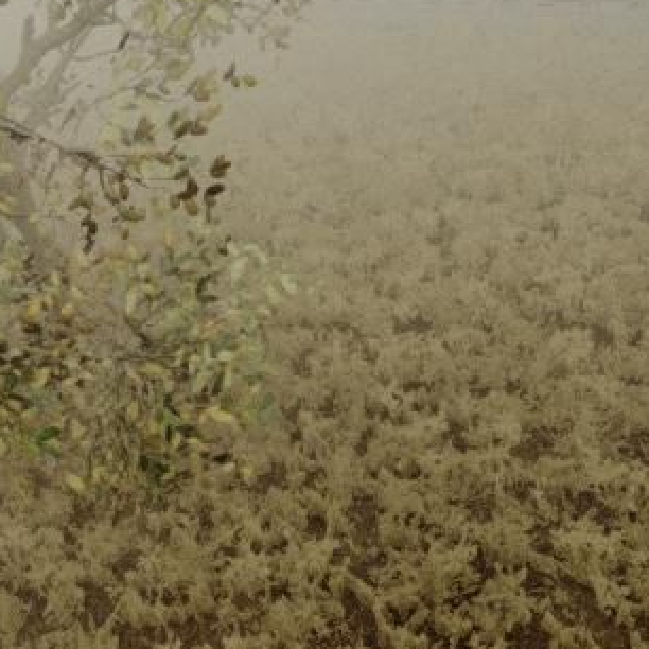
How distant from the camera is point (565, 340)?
33.2 feet

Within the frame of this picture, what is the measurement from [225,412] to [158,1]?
2.83 m

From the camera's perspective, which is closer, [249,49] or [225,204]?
[225,204]

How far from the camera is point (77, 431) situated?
5.77 meters

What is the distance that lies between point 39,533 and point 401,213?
8.48m

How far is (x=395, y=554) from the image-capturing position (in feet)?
25.5

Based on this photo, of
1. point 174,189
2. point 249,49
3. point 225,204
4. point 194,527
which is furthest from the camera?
point 249,49

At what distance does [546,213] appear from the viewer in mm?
12954

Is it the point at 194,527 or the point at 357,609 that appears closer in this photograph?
the point at 357,609

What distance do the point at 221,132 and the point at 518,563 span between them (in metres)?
11.9

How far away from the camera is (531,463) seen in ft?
28.8

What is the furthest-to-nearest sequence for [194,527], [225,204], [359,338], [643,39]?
[643,39] > [225,204] > [359,338] > [194,527]

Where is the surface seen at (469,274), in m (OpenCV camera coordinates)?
(2.24, -0.89, 11.65)

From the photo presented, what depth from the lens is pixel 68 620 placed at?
7.26 m

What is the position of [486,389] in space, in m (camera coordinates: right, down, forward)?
(2.08, 0.80, 9.99)

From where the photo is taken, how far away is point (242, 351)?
21.4 ft

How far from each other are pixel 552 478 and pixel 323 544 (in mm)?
2841

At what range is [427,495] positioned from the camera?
7.88 m

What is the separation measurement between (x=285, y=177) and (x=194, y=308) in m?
9.38

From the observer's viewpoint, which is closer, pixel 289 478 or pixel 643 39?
pixel 289 478

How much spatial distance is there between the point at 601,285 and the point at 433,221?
9.18ft

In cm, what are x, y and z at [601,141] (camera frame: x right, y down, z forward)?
(546, -384, 1474)

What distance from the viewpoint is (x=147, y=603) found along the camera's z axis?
283 inches
